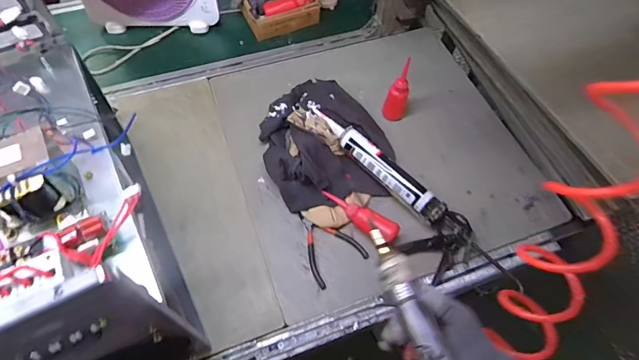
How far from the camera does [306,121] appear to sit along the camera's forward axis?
2.670 ft

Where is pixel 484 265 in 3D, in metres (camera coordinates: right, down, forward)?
(0.302, 0.158, 0.731)

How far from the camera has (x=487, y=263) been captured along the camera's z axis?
729 mm

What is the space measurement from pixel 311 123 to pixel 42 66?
18.05 inches

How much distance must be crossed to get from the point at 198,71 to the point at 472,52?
0.712 metres

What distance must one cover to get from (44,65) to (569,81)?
89.4cm

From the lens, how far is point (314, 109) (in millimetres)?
865

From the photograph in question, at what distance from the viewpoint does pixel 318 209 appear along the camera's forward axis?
2.474ft

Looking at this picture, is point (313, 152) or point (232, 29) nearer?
point (313, 152)

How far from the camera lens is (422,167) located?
85.7 centimetres

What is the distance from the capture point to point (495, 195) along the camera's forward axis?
833mm

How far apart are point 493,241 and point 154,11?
94.3cm

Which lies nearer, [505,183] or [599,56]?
[599,56]

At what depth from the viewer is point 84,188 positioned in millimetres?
508

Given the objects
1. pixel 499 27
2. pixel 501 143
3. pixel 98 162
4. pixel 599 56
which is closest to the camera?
pixel 98 162

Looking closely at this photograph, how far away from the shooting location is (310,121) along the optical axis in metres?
0.815

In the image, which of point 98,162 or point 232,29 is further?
point 232,29

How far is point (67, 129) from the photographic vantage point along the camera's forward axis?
535 mm

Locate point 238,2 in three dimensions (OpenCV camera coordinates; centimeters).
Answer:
(-19.9, -43.8, 98.3)

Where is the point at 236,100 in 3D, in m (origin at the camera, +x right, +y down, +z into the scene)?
(-0.186, -0.177, 0.890)

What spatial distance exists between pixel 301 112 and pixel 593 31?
523 mm

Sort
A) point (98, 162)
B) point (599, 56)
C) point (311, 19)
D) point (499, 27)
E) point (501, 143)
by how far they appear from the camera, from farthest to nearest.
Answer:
point (311, 19) → point (501, 143) → point (499, 27) → point (599, 56) → point (98, 162)

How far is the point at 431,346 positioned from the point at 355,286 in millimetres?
269
